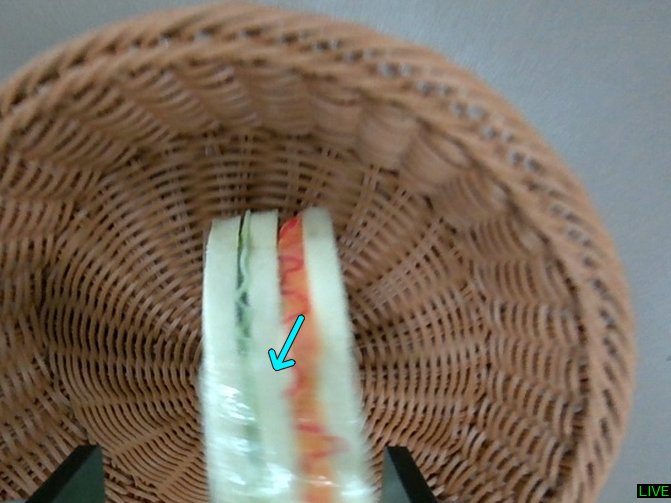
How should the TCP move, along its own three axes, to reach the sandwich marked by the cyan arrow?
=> right: 10 mm; up: 30 mm; forward: 4 mm
